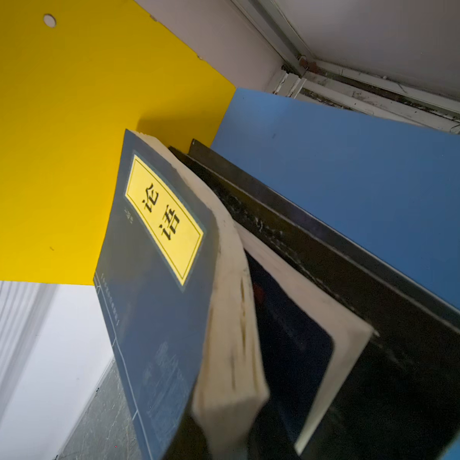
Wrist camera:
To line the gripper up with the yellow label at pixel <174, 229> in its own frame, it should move 0.024 m left and 0.028 m up.
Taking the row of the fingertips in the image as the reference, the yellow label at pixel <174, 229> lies above it.
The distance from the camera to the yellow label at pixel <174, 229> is 0.126 m.
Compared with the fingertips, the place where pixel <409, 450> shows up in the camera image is lower.
